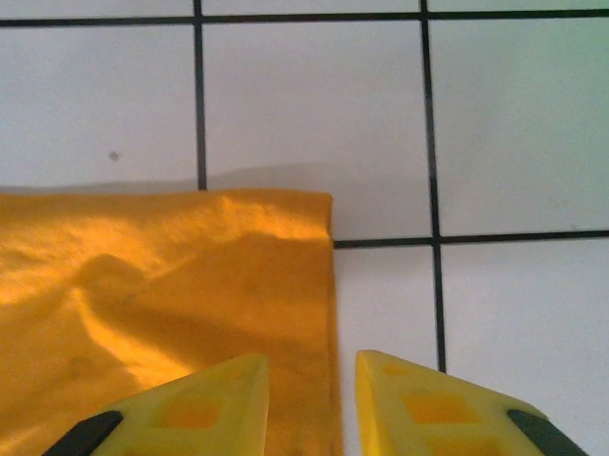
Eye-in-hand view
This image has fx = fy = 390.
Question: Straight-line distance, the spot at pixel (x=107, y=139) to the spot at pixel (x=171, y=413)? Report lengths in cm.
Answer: 13.3 cm.

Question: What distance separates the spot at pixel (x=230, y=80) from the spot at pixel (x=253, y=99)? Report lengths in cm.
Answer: 1.3 cm.

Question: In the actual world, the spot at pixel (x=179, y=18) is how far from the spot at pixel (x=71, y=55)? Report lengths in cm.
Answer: 4.9 cm.

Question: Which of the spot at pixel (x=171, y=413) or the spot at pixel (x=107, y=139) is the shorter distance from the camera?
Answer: The spot at pixel (x=171, y=413).

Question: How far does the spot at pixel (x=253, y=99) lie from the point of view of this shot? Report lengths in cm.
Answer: 16.7 cm.

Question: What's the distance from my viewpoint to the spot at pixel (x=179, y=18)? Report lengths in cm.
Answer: 16.7 cm.

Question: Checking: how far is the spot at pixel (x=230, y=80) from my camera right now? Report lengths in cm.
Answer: 16.6 cm.

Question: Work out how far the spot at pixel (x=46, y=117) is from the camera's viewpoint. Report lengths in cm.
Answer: 16.3 cm.

